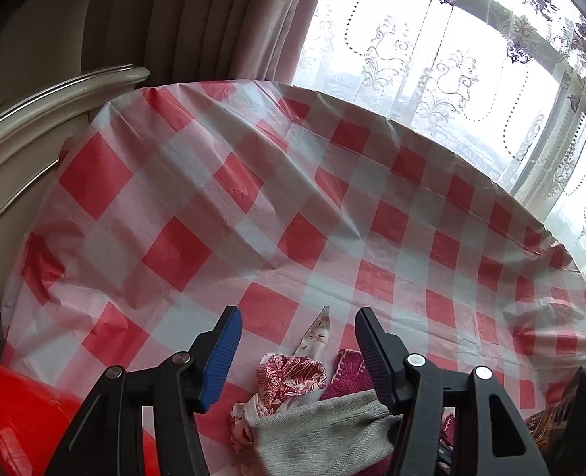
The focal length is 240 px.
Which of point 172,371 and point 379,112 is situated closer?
point 172,371

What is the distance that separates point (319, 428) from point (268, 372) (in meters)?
0.059

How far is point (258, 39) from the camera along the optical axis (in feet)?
0.918

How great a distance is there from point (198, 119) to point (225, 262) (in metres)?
0.157

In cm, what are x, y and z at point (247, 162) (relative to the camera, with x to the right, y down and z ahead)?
(-5.3, -8.8, 27.2)

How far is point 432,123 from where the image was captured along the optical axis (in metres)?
0.403

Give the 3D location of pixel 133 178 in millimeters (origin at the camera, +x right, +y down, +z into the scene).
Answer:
(-140, -53, 178)

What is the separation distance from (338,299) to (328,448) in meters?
0.171

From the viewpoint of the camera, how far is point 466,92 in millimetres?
333

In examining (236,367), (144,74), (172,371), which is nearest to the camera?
(172,371)

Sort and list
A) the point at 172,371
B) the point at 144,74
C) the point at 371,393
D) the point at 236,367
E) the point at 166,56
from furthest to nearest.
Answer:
the point at 166,56, the point at 144,74, the point at 236,367, the point at 371,393, the point at 172,371

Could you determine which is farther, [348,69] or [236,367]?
[348,69]

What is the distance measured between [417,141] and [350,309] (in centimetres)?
31.4

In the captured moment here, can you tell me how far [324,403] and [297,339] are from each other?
85 mm

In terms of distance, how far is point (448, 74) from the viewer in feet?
1.083

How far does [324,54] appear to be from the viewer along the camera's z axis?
0.388 m

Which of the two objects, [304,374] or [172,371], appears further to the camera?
[304,374]

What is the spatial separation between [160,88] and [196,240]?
164 millimetres

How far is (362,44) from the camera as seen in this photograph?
354 mm

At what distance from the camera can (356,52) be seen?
0.370 meters

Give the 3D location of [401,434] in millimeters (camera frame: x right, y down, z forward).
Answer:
(28, 52, 44)

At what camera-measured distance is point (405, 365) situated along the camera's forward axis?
6.9cm

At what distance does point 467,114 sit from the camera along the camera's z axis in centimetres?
35.5
